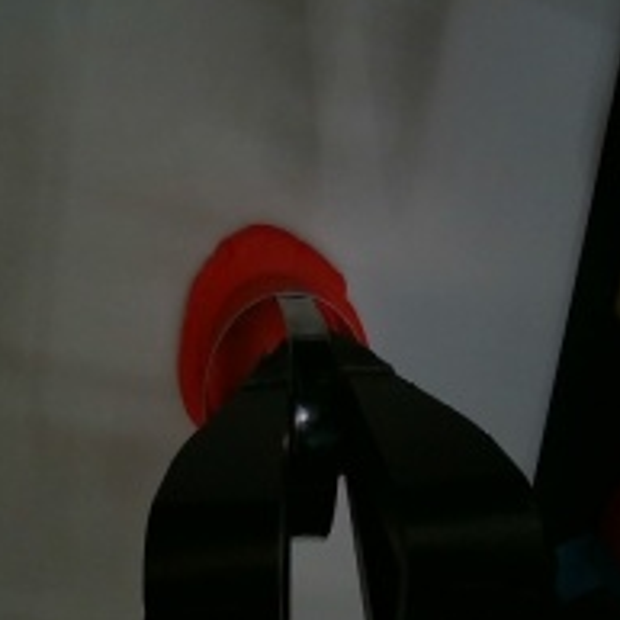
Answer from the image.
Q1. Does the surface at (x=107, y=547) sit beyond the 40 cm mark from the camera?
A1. No

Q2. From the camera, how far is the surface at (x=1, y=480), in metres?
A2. 0.199

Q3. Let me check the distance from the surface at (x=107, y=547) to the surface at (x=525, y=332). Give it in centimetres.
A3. 19.9

